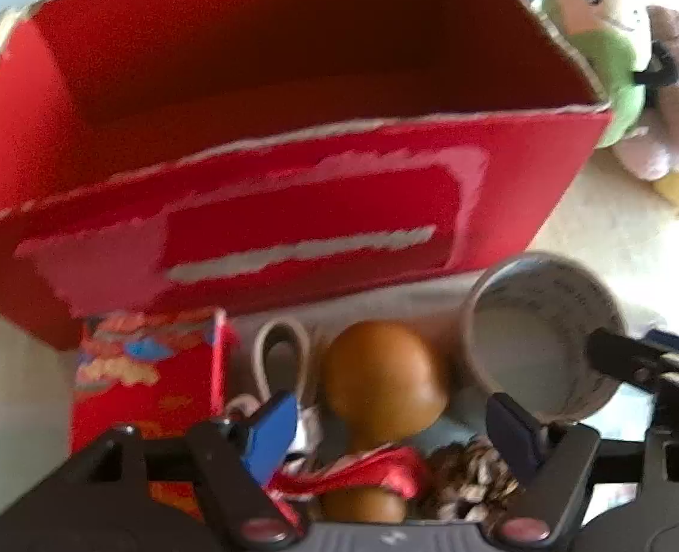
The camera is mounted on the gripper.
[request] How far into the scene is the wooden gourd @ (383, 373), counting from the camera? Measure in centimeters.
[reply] 18.4 cm
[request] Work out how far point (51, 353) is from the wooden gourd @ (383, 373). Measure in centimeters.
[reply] 21.5 cm
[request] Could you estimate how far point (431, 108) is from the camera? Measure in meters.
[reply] 0.297 m
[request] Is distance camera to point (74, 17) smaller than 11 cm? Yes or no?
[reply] no
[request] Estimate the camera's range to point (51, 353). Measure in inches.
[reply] 9.5 in
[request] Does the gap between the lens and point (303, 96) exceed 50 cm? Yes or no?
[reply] no
